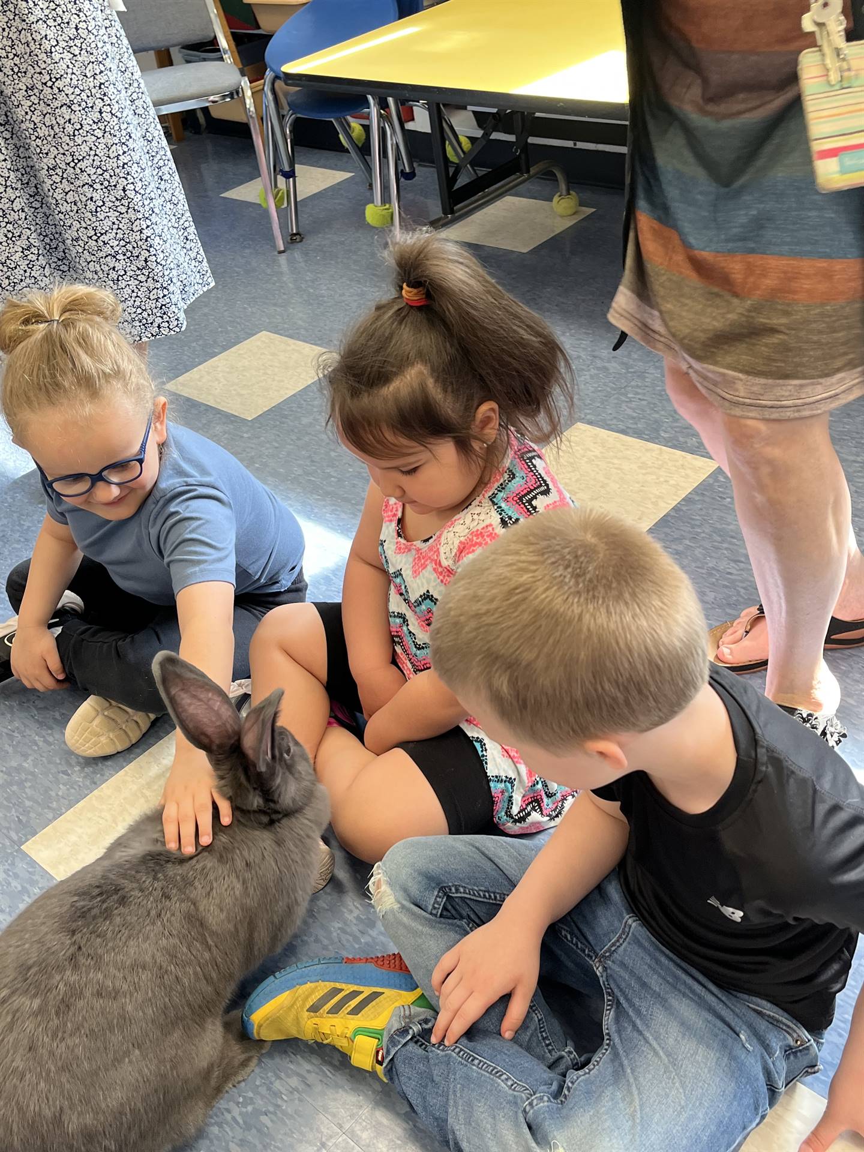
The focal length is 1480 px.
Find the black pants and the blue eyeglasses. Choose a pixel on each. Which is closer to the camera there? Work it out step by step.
Black pants: at (137, 633), depth ≈ 161.7 cm
Blue eyeglasses: at (104, 476), depth ≈ 142.9 cm
Comparison: 142.9 < 161.7
Answer: blue eyeglasses
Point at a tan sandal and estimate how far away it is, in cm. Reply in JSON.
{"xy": [105, 727], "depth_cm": 160.1}
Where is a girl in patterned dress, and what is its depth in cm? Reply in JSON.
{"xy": [407, 548], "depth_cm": 142.2}
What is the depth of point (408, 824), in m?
1.380
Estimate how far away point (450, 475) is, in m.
1.322
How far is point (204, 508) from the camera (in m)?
1.481
